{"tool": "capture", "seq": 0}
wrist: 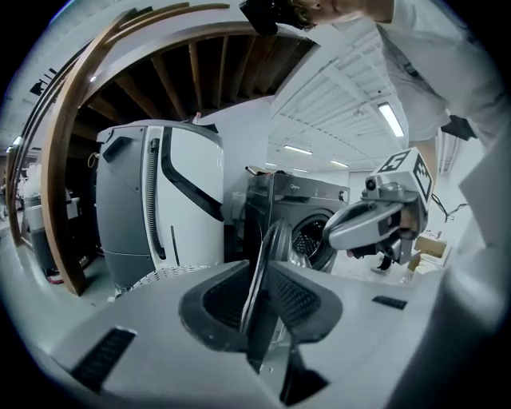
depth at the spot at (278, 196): 53.4 cm.
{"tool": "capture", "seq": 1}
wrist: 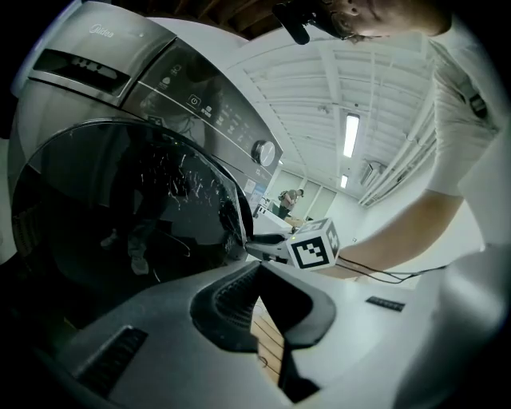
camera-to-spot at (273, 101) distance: 225.9 cm.
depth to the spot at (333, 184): 449.2 cm.
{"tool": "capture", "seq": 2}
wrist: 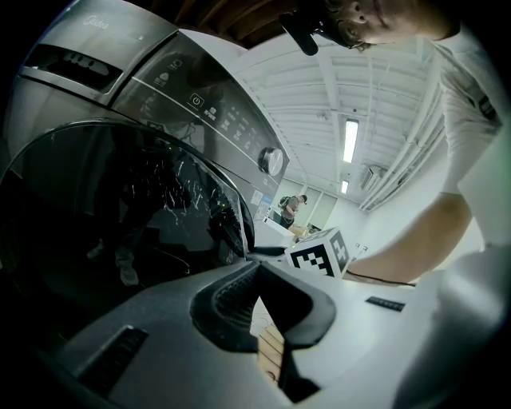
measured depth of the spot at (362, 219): 388.9 cm.
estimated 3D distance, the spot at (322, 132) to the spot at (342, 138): 54.5 cm.
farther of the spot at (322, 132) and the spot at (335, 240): The spot at (322, 132).
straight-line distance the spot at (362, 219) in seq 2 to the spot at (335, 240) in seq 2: 559.6 cm.
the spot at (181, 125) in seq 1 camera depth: 14.3 cm.
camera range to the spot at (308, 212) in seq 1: 496.8 cm.
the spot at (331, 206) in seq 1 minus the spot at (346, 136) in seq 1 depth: 292.9 cm.
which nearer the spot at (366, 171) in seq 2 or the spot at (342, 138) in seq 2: The spot at (342, 138) in seq 2.
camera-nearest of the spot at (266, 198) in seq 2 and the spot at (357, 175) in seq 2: The spot at (266, 198) in seq 2.
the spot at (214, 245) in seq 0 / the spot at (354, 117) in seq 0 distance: 346.0 cm.
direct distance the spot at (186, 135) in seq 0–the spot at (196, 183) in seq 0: 21.4 cm.
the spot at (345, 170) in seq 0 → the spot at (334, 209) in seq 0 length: 667.1 cm.
